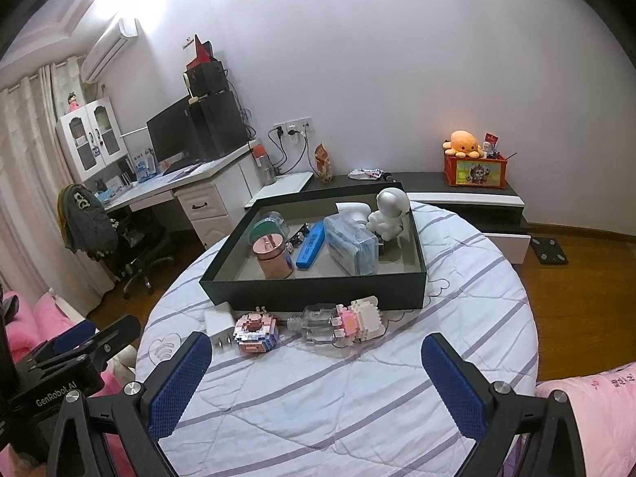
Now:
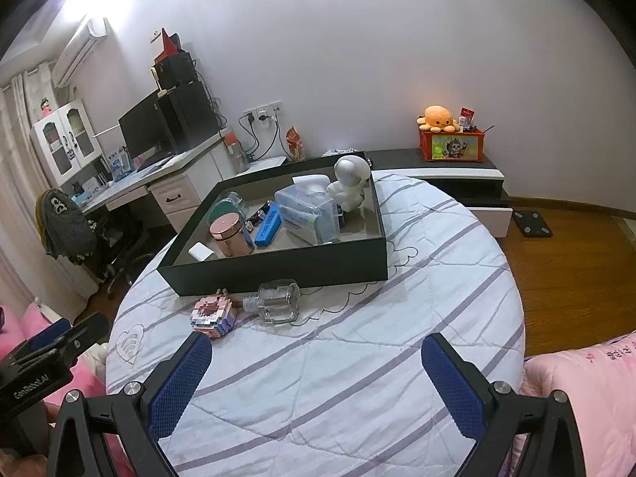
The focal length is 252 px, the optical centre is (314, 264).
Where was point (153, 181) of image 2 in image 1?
[180, 187]
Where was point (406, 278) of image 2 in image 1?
[439, 309]
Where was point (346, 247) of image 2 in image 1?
[386, 278]
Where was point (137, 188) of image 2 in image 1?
[163, 192]
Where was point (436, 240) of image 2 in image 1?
[465, 273]
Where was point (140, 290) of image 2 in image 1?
[176, 299]
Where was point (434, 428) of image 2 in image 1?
[459, 441]
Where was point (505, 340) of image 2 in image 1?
[522, 367]
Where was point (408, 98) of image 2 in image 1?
[435, 121]
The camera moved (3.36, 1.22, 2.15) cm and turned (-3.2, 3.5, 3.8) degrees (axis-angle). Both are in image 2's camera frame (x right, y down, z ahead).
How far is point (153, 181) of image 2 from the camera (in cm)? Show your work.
Same point in image 1: (180, 187)
Lens distortion: too large to triangulate
Estimated depth ≈ 107.7 cm
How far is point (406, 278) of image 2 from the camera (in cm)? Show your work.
Same point in image 1: (439, 309)
Lens distortion: too large to triangulate
Estimated depth ≈ 24.4 cm
